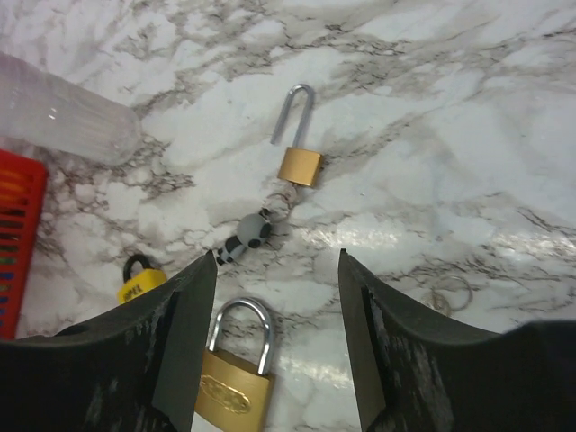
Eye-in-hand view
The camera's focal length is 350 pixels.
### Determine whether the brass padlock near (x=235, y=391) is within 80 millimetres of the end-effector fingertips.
No

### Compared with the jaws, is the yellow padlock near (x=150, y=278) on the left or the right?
left

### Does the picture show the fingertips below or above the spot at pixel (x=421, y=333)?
Above

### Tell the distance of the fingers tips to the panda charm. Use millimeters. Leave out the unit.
120

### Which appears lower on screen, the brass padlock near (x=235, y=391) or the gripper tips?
The brass padlock near (x=235, y=391)

